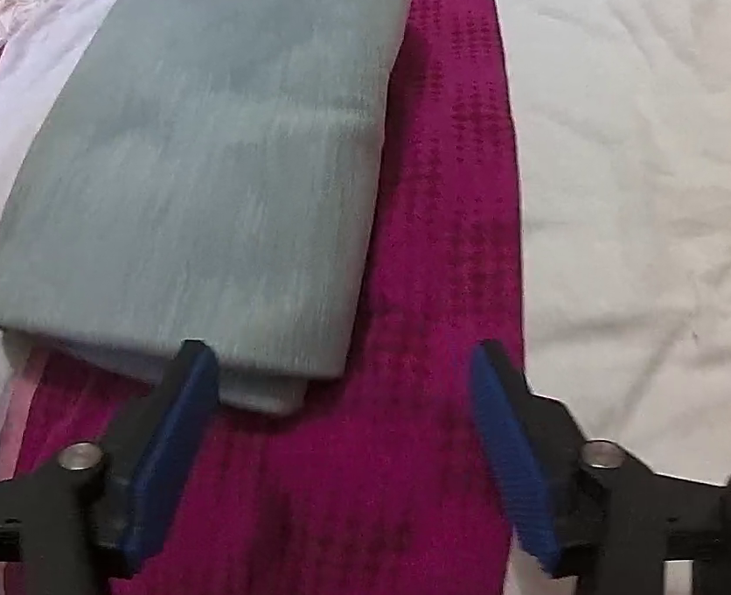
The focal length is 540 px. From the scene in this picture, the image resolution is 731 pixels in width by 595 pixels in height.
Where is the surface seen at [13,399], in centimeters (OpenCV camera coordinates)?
(-13.9, 4.6, 18.0)

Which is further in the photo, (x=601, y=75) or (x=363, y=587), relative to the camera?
(x=601, y=75)

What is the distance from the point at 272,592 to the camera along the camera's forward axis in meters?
0.132

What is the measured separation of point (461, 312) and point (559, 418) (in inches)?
2.63

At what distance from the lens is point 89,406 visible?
171 millimetres

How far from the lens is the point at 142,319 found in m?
0.147

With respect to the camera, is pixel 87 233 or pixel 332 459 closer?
pixel 332 459

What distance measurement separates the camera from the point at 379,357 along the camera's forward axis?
0.496 feet

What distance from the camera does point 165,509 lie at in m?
0.079

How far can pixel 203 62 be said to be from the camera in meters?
0.185

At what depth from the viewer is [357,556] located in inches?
5.21

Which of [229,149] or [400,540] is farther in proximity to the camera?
[229,149]

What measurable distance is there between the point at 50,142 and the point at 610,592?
0.765 feet

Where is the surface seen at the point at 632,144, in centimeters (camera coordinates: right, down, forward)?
(9.4, -5.0, 16.6)

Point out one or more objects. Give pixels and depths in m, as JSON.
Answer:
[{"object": "bed", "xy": [695, 61], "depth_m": 0.176}]

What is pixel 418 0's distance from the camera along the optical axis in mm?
237

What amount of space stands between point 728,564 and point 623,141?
0.489 ft

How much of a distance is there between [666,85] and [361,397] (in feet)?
0.533
